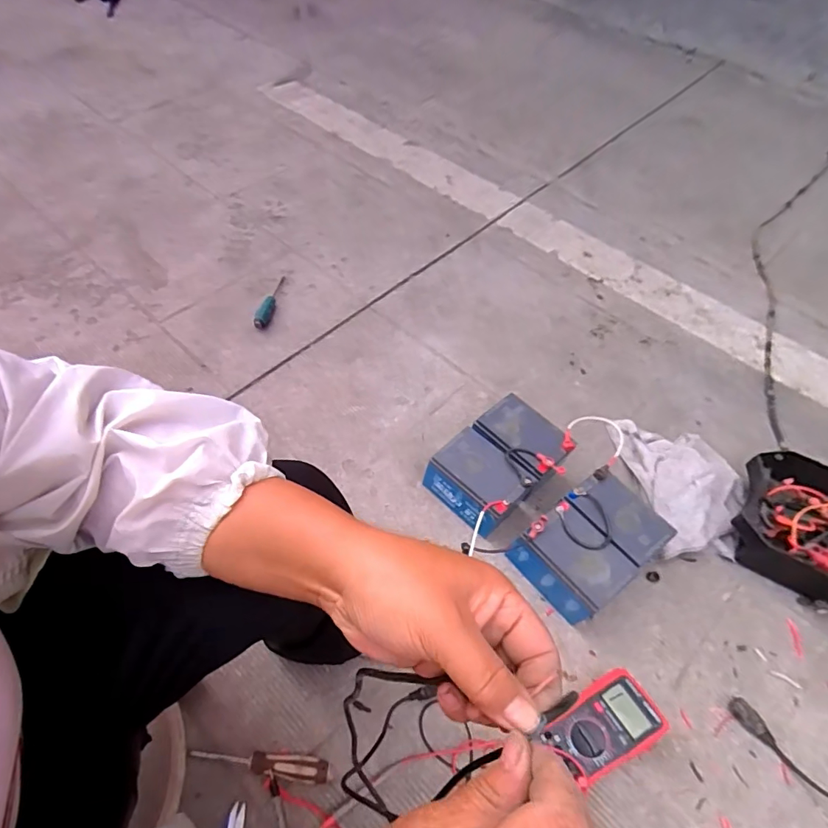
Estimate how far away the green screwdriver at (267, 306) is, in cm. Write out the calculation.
Edge pixels: (283, 275), (261, 330)
Actual span parallel to the image plane ~ 13.4 cm
Apparent span = sqrt((283 - 261)**2 + (330 - 275)**2) = 59 px
Focal length ~ 480 px
Distance from the camera = focal length * actual span / apparent span = 480 * 13.4 / 59 = 109.0 cm
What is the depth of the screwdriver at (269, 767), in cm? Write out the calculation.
Edge pixels: (189, 752), (330, 772)
Actual span parallel to the image plane ~ 19.5 cm
Apparent span = sqrt((330 - 189)**2 + (772 - 752)**2) = 142 px
Distance from the camera = focal length * actual span / apparent span = 480 * 19.5 / 142 = 65.9 cm
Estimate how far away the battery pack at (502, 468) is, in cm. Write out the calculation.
Edge pixels: (443, 503), (545, 417)
Actual span parallel to the image plane ~ 23.6 cm
Apparent span = sqrt((545 - 443)**2 + (503 - 417)**2) = 133 px
Distance from the camera = focal length * actual span / apparent span = 480 * 23.6 / 133 = 85.2 cm
